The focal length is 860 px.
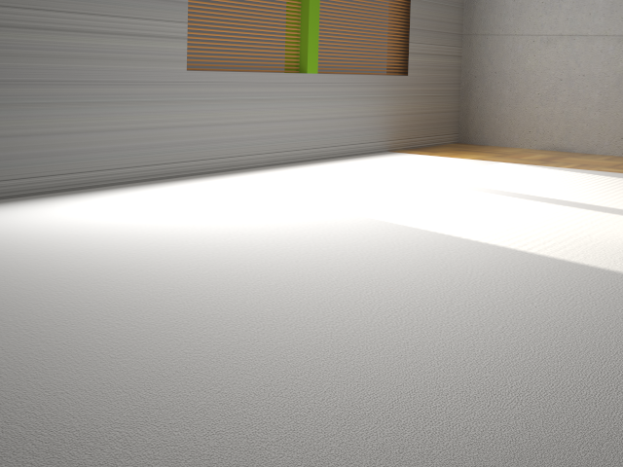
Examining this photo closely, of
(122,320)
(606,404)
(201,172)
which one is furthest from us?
(201,172)

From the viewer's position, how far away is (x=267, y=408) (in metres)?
1.86

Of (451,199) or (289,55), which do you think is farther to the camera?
(289,55)

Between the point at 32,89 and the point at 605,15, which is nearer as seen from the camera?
the point at 32,89

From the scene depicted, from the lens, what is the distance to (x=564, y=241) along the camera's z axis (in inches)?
145

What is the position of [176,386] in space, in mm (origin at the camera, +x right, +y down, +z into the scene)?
(-294, 332, 1978)

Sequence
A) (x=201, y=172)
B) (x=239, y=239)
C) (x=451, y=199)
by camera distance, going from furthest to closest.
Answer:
1. (x=201, y=172)
2. (x=451, y=199)
3. (x=239, y=239)

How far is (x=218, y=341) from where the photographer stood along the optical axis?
229cm

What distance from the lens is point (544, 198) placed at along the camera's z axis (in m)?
4.89

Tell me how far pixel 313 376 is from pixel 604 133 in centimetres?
634

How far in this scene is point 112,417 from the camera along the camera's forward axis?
5.94ft

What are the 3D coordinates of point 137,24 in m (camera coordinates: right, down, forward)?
(-1.01, -1.21, 4.95)

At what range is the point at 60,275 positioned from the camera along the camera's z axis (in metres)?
2.93

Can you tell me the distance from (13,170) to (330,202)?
5.31 ft

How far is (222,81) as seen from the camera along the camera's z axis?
5601 millimetres

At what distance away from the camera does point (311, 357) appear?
2176 mm

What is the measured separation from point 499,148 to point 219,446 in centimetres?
679

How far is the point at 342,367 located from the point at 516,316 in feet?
2.27

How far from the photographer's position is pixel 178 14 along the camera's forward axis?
205 inches

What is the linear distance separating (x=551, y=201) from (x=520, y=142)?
11.5ft

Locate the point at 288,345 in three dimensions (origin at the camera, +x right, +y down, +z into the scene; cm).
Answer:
(-6, 28, 226)

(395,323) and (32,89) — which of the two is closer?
(395,323)

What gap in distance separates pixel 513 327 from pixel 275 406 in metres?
0.86
